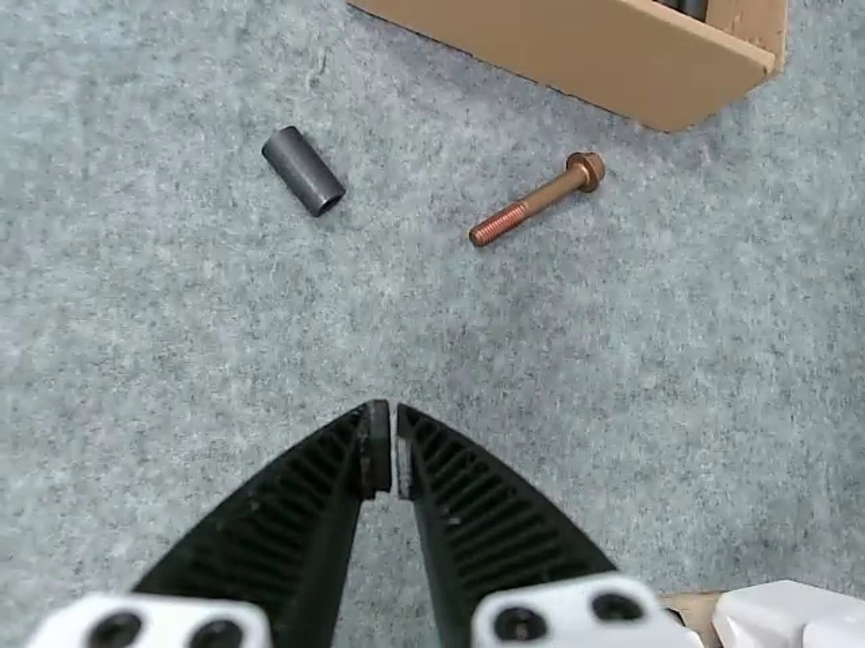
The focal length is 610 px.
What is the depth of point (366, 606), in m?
0.23
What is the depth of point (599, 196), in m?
0.29
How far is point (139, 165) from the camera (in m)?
0.23
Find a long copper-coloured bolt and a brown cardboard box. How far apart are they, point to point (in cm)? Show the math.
Long copper-coloured bolt: pixel (584, 174), depth ≈ 27.2 cm
Brown cardboard box: pixel (662, 68), depth ≈ 25.9 cm
Gap in the image plane ≈ 5.1 cm
Depth gap = 27.2 − 25.9 = 1.3 cm
Distance = √(gap in the image plane² + depth gap²) = √(5.1² + 1.3²) = 5.3 cm
